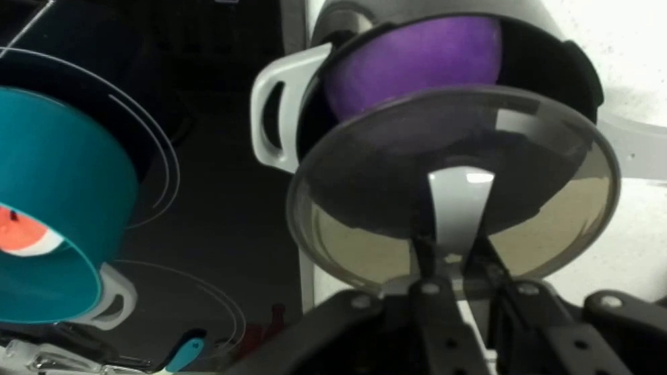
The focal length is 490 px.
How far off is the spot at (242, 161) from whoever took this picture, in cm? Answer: 30.7 centimeters
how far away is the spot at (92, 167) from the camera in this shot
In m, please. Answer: 0.260 meters
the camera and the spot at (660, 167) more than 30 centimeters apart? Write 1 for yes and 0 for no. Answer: 0
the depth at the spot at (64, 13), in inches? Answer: 9.4 inches
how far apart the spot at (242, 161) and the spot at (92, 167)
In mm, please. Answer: 82 millimeters
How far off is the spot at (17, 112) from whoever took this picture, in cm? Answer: 24.7 centimeters
